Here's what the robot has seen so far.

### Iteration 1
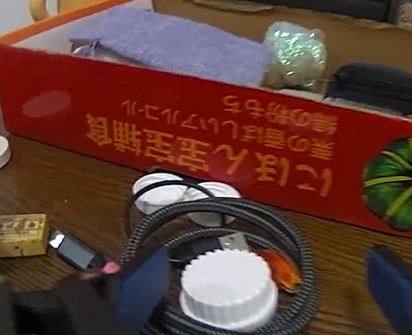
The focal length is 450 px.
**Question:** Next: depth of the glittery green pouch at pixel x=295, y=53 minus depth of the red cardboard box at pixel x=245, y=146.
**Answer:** 5.4in

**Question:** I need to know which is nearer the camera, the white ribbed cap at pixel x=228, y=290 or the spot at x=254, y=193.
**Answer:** the white ribbed cap at pixel x=228, y=290

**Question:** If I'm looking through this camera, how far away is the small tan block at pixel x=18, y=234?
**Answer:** 8.2in


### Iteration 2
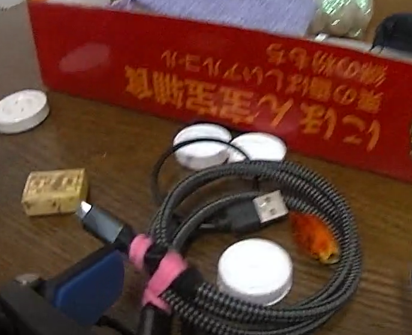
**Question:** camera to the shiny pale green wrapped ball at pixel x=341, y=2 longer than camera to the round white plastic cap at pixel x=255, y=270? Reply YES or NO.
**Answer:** YES

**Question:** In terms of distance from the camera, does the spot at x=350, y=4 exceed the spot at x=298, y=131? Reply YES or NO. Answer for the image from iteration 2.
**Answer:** YES

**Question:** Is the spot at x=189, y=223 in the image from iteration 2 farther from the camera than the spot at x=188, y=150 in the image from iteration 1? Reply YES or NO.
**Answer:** NO

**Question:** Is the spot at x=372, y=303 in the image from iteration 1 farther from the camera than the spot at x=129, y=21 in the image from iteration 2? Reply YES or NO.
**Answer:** NO

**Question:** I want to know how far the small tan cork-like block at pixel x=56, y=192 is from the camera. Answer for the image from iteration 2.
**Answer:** 8.3in

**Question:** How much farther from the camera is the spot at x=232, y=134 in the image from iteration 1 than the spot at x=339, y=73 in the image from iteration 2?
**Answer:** 1.4in

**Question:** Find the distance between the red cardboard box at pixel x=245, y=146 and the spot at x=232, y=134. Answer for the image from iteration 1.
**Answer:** 0.4in

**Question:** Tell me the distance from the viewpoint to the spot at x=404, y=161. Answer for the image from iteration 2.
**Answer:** 8.4in

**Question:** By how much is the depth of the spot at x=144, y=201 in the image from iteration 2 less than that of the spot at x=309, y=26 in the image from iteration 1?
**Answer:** 7.3in

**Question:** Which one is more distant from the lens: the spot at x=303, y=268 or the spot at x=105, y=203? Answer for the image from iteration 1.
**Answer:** the spot at x=105, y=203

